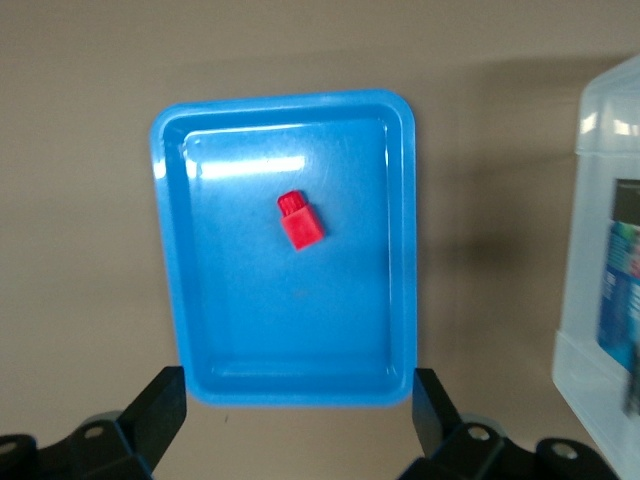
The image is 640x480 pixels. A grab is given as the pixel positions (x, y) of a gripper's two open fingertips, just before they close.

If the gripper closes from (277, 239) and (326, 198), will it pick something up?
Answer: Yes

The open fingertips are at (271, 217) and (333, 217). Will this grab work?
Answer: Yes

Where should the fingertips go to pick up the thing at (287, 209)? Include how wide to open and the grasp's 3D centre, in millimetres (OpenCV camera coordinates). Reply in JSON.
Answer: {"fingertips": [[278, 227], [323, 205]], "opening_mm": 54, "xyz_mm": [-24, -30, 413]}

